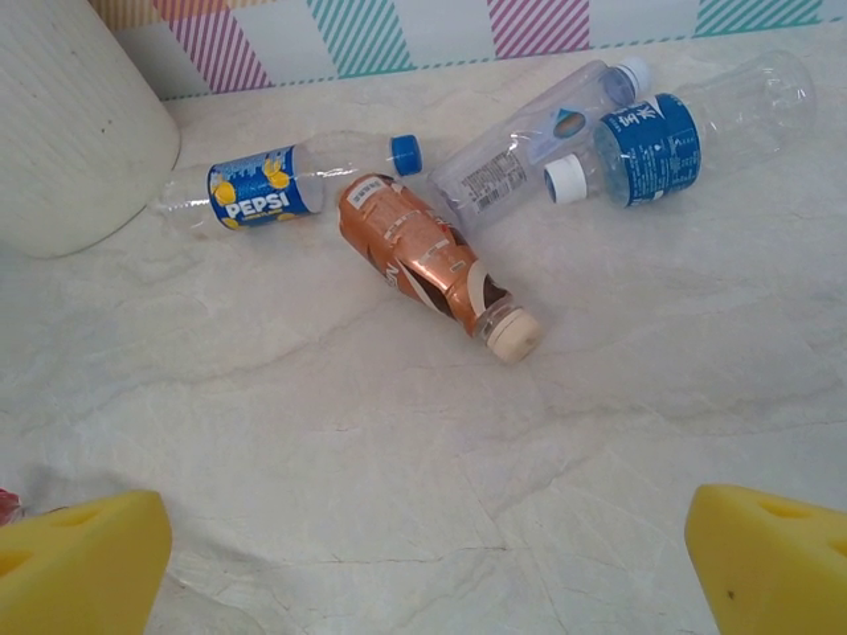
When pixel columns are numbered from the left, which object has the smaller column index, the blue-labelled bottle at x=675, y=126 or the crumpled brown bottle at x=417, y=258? the crumpled brown bottle
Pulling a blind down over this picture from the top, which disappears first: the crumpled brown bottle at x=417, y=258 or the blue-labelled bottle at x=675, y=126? the blue-labelled bottle
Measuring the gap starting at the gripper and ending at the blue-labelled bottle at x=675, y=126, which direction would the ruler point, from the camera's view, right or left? right
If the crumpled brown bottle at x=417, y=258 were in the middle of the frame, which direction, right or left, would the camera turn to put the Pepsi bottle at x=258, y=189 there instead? left
